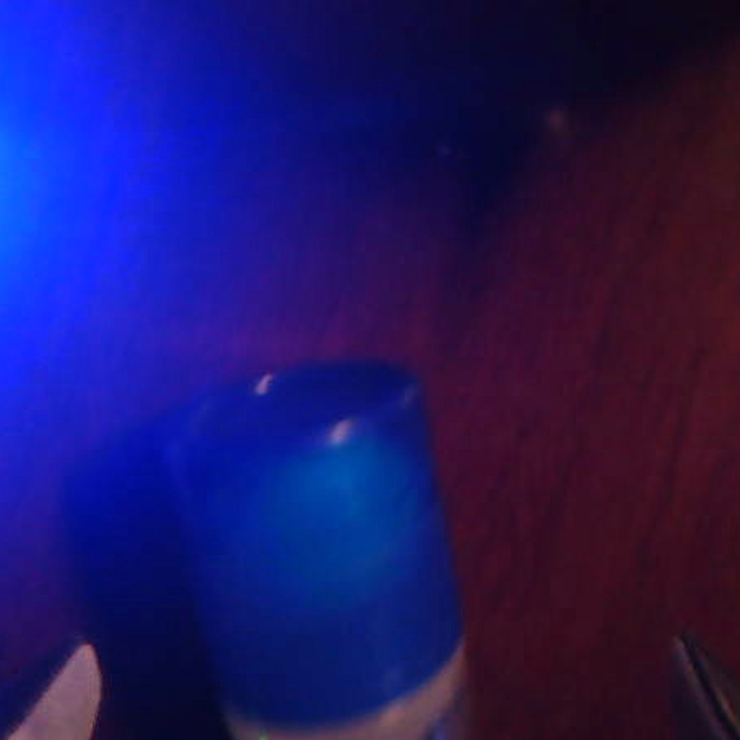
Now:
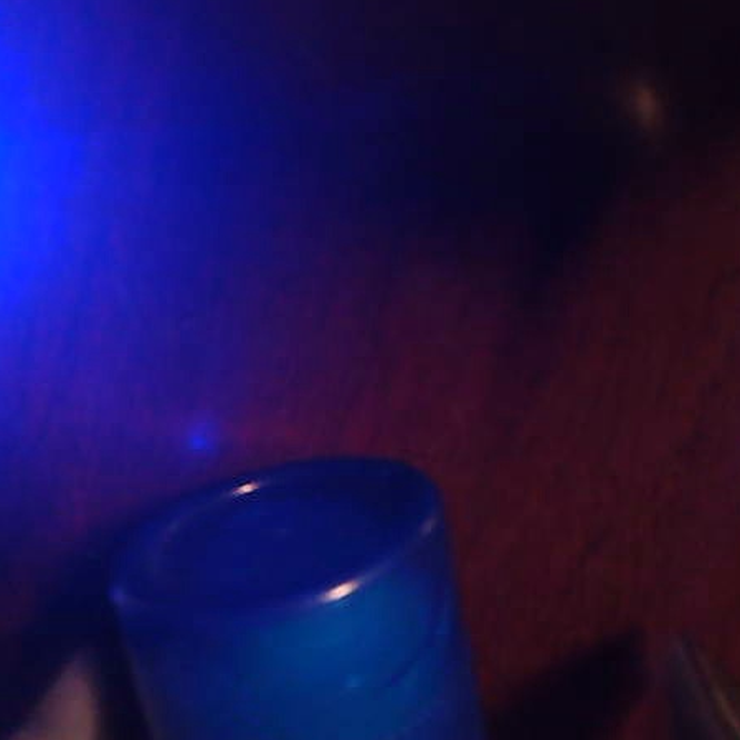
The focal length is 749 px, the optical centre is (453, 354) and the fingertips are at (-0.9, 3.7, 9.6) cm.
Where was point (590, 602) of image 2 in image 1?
[525, 480]
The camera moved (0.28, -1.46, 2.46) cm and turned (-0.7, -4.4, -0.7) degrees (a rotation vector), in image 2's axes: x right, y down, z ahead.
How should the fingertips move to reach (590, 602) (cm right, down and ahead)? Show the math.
Same point in image 1: (525, 480)
Lens distortion: small
With the camera's turn undone = (525, 480) rotated by (0.7, 4.4, 0.7) degrees = (582, 473)
Parallax in y = 473 - 602 = -129 px
Pixels from centre = 473 - 354 = 119 px
Depth = (focal length * move down - pixels from centre * move ahead) / parallax = (749 * (-1.46) - 119 * 2.46) / (-129) = (-1093.54 - 292.74) / (-129) = -1386.28 / (-129) = 10.7 cm
Right of the camera = (x - centre x) * depth / focal length = (590 - 453) * 10.7 / 749 = 2.0 cm
Down from the camera = (y - centre y) * depth / focal length = (602 - 354) * 10.7 / 749 = 3.5 cm
From the fingertips = (right, down, depth) - fingertips = (2.0, 3.5, 10.7) - (-0.9, 3.7, 9.6) = (2.9, -0.2, 1.1) cm
Would closing now pinch that exact spot? maybe
